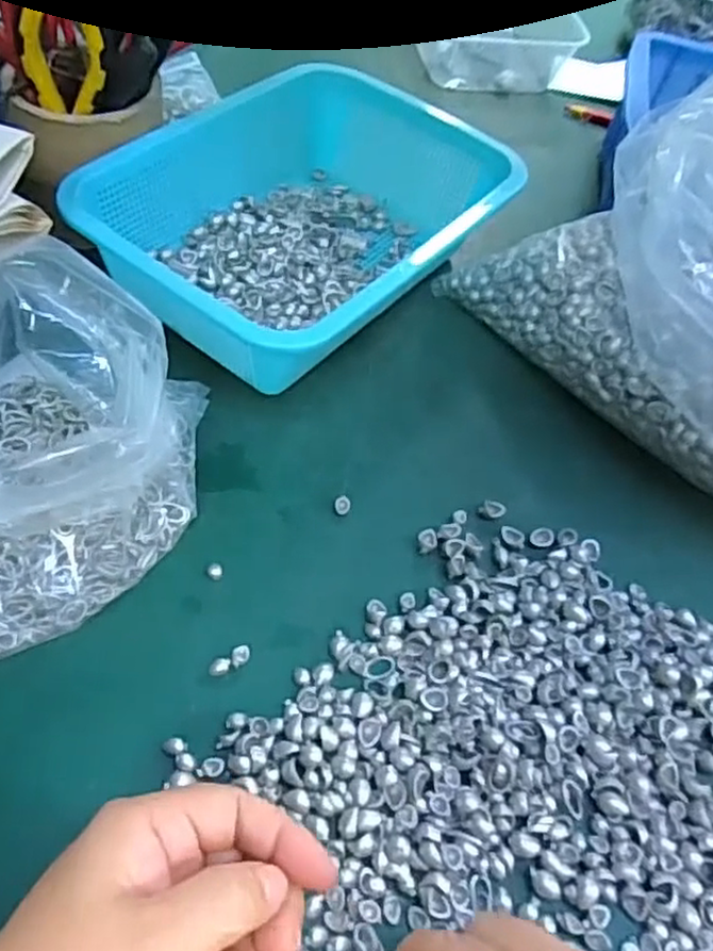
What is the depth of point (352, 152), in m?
0.450
